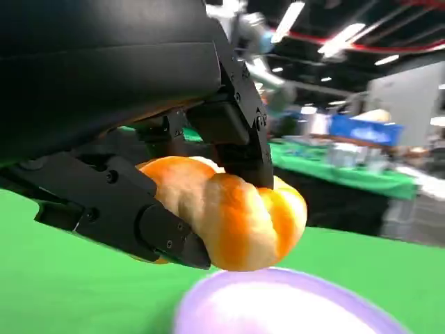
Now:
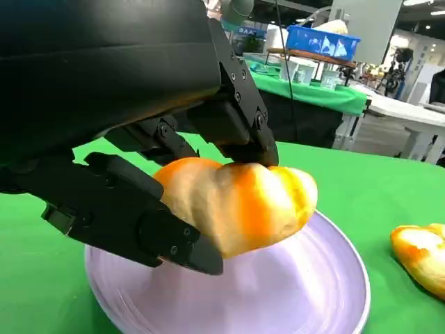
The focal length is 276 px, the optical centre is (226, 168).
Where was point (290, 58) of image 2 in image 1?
[332, 142]
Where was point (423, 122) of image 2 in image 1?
out of view
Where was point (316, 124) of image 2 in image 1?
[362, 208]
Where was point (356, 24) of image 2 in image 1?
[397, 111]
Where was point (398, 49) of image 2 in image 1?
[443, 128]
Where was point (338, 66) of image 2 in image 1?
[382, 151]
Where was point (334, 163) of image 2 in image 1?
[388, 258]
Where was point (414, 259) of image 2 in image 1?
out of view
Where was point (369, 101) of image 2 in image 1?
[419, 186]
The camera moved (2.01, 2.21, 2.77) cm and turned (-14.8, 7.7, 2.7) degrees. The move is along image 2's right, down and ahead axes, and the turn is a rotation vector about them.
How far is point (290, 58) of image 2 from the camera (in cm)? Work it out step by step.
Same point in image 1: (332, 142)
Lens distortion: small
With the camera's turn undone = (332, 142) rotated by (14.8, -7.7, -2.7) degrees = (293, 65)
Parallax in y = 65 − 58 = 7 px, too small to triangulate
Depth ≈ 91.2 cm
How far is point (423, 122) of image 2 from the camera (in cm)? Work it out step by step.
Same point in image 1: out of view, so can't triangulate
Depth ≈ 95.8 cm
